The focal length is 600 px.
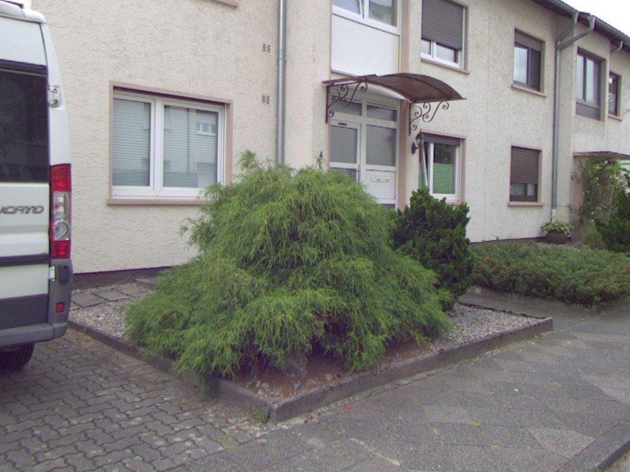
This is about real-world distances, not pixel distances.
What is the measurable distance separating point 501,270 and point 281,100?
3.92m

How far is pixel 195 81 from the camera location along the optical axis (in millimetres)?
7952

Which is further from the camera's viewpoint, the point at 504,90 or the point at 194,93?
the point at 504,90

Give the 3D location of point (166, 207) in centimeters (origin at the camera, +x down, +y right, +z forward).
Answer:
(-36, -196, 772)

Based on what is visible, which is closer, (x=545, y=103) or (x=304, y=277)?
(x=304, y=277)

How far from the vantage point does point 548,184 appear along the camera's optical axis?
53.9 feet

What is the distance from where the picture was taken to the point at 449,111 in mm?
12714

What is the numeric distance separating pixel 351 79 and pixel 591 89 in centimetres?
1114

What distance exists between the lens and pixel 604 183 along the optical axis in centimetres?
1836

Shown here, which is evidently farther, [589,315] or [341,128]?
[341,128]

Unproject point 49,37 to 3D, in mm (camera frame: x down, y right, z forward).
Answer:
(-1253, -1748, 3733)

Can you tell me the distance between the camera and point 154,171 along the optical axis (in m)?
7.76

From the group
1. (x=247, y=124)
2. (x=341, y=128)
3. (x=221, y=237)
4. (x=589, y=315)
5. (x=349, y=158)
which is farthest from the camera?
(x=341, y=128)

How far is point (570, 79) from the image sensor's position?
16.5 metres

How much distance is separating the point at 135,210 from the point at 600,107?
601 inches

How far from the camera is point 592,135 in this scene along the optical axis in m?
17.3

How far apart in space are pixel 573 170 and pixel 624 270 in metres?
8.88

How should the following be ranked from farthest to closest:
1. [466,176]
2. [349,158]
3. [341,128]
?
1. [466,176]
2. [341,128]
3. [349,158]

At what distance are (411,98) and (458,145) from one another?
3.34 m

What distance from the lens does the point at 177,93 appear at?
7.82 m

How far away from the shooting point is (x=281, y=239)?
454 cm

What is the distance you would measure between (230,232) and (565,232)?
519 inches

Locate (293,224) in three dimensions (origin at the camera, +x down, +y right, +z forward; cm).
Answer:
(-9, -17, 457)
